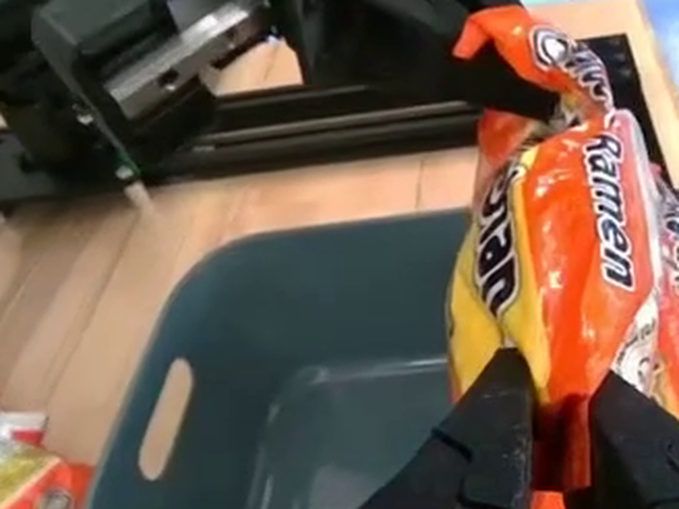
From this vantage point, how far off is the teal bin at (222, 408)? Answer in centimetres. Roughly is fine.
About 29 centimetres
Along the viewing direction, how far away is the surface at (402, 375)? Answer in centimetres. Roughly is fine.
About 31 centimetres
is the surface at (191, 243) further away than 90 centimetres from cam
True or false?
False
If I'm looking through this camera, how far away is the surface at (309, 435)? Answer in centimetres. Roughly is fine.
About 31 centimetres
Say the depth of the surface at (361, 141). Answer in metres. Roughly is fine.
About 0.44 metres
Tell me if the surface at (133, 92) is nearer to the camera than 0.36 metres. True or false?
True
